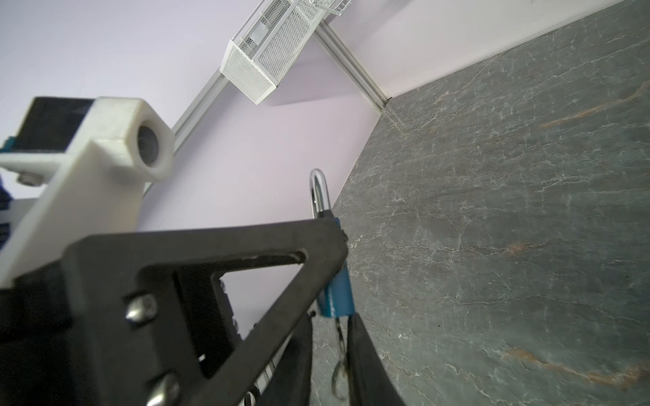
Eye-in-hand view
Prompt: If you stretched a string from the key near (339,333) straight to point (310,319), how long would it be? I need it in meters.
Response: 0.014 m or so.

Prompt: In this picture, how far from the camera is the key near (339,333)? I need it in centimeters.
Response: Somewhere near 8.2 cm.

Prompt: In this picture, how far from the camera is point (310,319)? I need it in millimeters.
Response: Point (310,319) sits about 90 mm away.

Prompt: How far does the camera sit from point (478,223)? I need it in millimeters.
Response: About 304 mm.

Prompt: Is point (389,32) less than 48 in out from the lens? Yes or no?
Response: yes

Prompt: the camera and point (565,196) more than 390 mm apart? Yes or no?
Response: no

